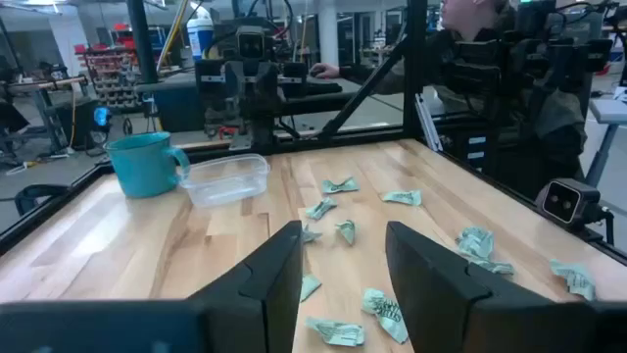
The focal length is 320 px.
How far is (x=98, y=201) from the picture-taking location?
52.6cm

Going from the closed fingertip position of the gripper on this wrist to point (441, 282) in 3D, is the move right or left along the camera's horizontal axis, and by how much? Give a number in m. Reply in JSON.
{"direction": "right", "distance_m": 0.017}

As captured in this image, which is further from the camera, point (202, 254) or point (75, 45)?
point (75, 45)

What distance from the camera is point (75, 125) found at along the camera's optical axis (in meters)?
3.11

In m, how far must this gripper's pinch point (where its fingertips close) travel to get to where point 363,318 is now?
0.20

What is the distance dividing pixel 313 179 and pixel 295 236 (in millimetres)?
459

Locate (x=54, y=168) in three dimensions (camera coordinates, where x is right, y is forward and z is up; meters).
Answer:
(-2.363, 2.829, 0.101)

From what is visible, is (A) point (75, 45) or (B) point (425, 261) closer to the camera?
(B) point (425, 261)

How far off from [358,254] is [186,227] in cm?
24.2

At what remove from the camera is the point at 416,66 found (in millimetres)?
688

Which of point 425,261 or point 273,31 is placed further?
point 273,31

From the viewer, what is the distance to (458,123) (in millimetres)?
769

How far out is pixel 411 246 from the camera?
0.08 metres

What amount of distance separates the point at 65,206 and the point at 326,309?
19.20 inches

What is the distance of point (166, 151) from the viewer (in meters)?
0.53

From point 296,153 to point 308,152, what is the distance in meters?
0.03

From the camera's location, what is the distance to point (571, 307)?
3.8cm

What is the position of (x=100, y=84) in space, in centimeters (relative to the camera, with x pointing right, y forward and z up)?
(-226.6, 329.4, 99.2)

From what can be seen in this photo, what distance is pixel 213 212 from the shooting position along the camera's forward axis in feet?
1.56

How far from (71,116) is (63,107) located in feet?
0.35

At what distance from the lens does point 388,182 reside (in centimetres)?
52.0

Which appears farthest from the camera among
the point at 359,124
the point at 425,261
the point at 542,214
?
the point at 359,124

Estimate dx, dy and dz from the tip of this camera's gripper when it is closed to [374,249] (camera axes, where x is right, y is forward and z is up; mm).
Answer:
(58, 260, -63)

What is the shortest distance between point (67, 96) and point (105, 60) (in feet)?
1.79

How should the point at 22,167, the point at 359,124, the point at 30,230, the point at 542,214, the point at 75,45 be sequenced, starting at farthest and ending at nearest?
1. the point at 75,45
2. the point at 22,167
3. the point at 359,124
4. the point at 30,230
5. the point at 542,214

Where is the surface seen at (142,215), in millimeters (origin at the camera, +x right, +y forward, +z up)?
(-264, 478, -54)

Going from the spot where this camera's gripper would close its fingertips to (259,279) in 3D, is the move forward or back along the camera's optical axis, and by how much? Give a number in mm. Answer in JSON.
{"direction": "back", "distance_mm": 44}
